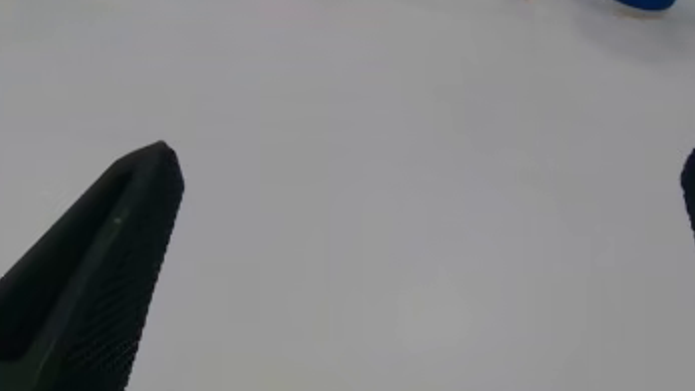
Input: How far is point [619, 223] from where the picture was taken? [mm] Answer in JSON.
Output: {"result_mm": 325}
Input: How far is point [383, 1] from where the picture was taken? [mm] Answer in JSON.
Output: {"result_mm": 462}
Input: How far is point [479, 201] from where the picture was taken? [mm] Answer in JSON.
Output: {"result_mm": 327}
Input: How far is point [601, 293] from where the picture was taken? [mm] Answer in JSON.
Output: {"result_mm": 292}
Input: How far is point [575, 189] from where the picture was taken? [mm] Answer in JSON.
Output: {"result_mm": 341}
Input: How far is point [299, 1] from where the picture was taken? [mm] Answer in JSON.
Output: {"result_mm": 449}
